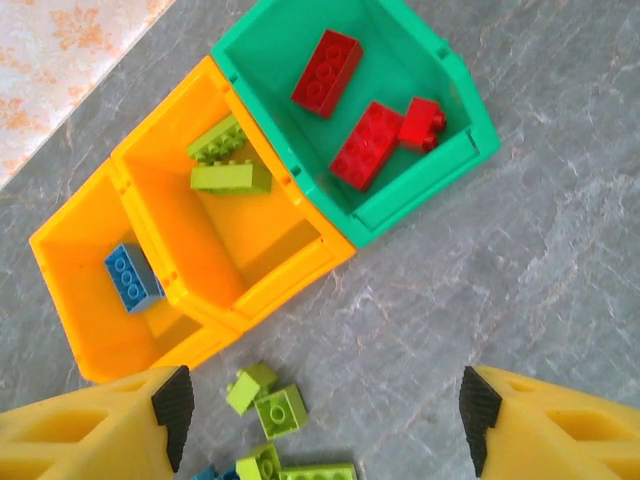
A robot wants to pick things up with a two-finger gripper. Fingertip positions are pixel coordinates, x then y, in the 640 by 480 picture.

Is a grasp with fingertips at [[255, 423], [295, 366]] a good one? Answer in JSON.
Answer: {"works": true}

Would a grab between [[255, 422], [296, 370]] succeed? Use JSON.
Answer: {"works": true}

